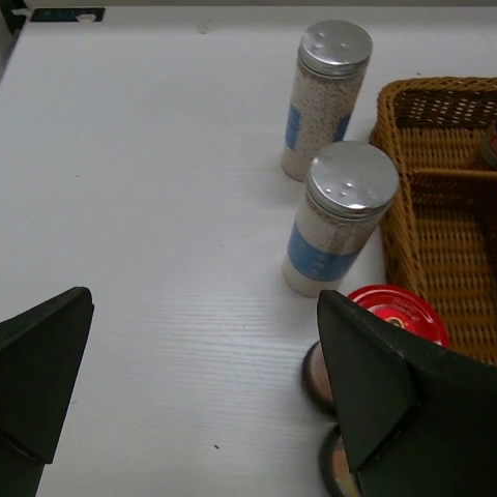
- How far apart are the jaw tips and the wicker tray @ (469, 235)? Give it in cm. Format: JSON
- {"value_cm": 35.8}
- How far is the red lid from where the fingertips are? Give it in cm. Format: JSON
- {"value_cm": 13.8}
